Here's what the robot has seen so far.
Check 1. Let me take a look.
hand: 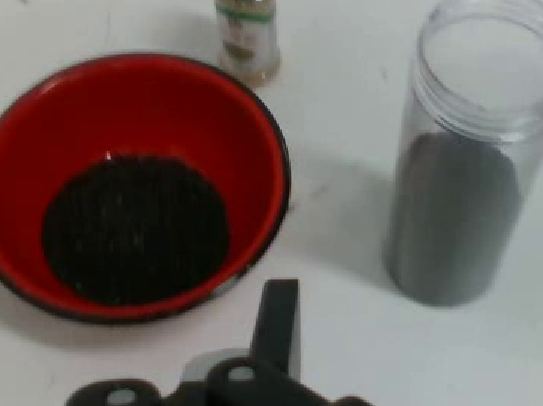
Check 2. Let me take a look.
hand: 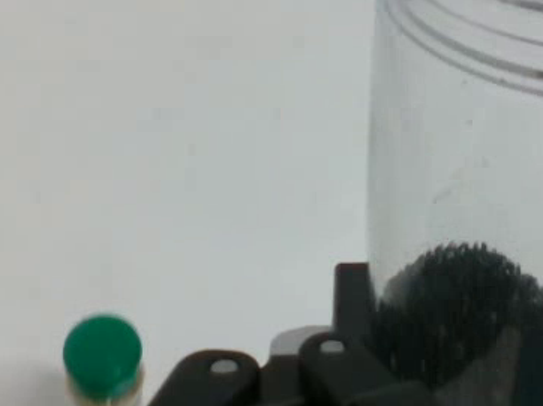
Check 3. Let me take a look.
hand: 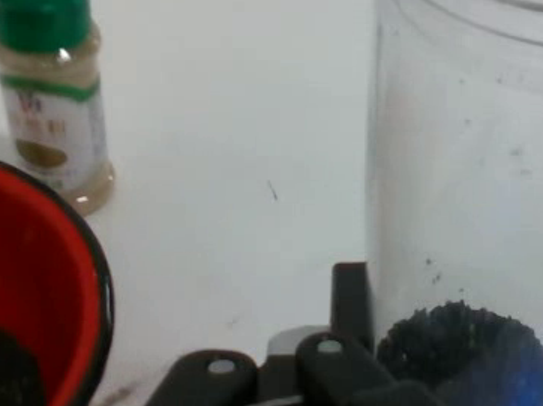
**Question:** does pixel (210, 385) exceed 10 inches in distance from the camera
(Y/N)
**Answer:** N

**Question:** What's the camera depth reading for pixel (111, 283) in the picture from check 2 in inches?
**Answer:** 23.2 inches

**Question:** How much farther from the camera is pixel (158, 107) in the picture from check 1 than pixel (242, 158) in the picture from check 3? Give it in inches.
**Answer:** 4.3 inches

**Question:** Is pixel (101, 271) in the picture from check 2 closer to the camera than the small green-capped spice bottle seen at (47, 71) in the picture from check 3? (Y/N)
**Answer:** N

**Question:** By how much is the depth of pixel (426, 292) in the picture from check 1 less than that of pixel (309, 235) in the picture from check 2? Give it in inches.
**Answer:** 6.0 inches

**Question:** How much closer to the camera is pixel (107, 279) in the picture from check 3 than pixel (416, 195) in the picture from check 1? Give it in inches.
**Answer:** 5.5 inches

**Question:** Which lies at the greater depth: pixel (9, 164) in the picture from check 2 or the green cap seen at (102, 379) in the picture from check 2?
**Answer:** Pixel (9, 164) in the picture from check 2

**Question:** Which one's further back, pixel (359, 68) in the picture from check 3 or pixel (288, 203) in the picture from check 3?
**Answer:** Pixel (359, 68) in the picture from check 3

